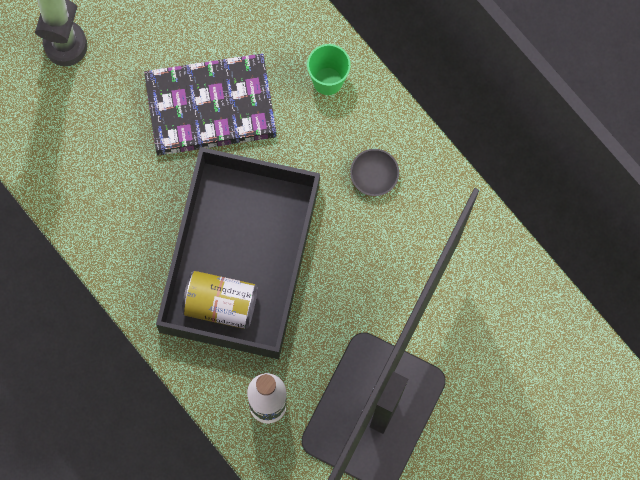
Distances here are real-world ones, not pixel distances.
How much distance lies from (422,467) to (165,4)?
89.0cm

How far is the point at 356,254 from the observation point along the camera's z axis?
3.05m

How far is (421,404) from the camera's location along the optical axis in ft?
9.80

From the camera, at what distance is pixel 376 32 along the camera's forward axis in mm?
3625

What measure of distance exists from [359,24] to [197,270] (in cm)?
85.8

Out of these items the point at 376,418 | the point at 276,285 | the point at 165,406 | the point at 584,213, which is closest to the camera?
the point at 376,418

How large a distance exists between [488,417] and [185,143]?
2.189ft

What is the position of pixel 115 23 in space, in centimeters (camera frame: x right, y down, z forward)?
(-34.5, -36.6, 313.3)

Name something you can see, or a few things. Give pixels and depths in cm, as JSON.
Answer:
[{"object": "bowl", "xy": [374, 172], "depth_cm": 307.8}, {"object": "monitor", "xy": [357, 382], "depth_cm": 299.4}]

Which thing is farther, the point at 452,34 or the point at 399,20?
the point at 399,20

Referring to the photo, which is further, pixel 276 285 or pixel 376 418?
pixel 276 285

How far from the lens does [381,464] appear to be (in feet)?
9.73

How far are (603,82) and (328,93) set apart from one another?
0.89 meters

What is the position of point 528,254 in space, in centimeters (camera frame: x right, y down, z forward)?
(34.3, 2.4, 305.5)

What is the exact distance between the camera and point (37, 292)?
3.67 metres

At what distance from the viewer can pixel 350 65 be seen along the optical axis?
3030 millimetres

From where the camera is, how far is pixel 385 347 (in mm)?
3007

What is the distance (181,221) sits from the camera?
2982mm
